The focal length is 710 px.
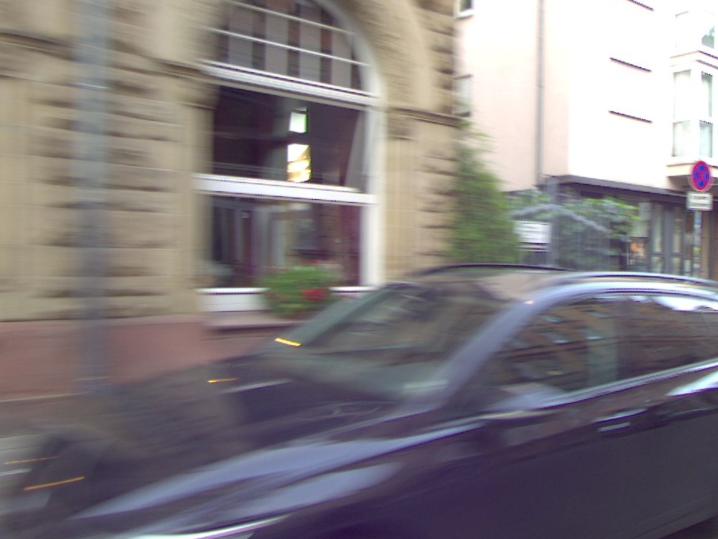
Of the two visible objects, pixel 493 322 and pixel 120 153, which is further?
pixel 120 153

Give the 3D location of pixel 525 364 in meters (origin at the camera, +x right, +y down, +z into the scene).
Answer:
(1.16, 0.63, 4.77)

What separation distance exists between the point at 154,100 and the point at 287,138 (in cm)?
422

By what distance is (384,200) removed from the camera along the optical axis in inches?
278

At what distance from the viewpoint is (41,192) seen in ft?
17.4

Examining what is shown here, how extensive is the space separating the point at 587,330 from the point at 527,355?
1.24m

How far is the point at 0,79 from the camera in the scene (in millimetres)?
5214

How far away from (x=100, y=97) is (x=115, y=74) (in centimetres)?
21

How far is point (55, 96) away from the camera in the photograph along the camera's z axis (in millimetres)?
5316

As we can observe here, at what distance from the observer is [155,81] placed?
569cm

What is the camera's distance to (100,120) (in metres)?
5.45

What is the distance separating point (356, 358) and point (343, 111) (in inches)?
157

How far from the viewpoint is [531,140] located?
16.6 meters

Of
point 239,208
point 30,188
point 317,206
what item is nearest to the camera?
point 30,188

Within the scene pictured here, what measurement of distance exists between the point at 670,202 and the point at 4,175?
1621cm

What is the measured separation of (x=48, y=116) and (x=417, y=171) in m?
3.24

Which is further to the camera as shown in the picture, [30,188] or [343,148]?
[343,148]

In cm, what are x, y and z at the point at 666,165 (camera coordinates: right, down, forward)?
(800, -260, 1753)

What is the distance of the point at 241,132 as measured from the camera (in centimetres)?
1050

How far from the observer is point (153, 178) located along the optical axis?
5.69 meters

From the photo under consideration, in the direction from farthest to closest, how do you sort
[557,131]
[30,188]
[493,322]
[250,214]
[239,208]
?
[557,131] > [239,208] > [250,214] > [30,188] > [493,322]

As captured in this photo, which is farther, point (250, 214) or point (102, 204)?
point (250, 214)

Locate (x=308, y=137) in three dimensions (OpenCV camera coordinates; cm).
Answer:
(-56, -149, 850)
